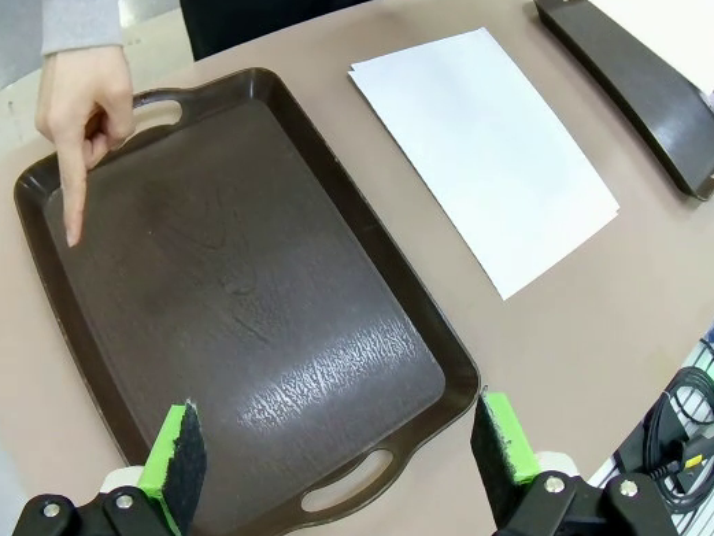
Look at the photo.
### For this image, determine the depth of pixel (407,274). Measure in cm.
The estimated depth of pixel (407,274) from the camera is 43.6 centimetres.

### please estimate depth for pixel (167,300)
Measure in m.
In this image, the depth of pixel (167,300) is roughly 0.401 metres.

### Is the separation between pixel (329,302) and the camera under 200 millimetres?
no

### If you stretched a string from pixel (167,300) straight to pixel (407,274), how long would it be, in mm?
The vector from pixel (167,300) to pixel (407,274) has a length of 210 millimetres.

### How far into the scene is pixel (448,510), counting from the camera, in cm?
From where the picture was taken, pixel (448,510) is about 39.7 centimetres away.

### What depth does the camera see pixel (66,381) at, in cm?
Pixel (66,381) sits 36.6 centimetres from the camera.

